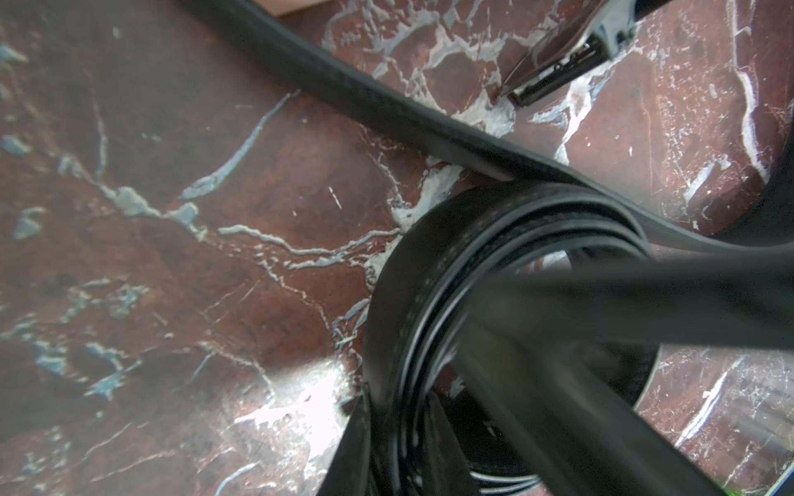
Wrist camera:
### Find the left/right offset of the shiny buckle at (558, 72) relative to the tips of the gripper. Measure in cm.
right 5.9 centimetres

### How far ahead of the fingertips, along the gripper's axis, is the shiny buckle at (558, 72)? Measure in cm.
5.5 centimetres

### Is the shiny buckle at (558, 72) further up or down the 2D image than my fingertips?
up

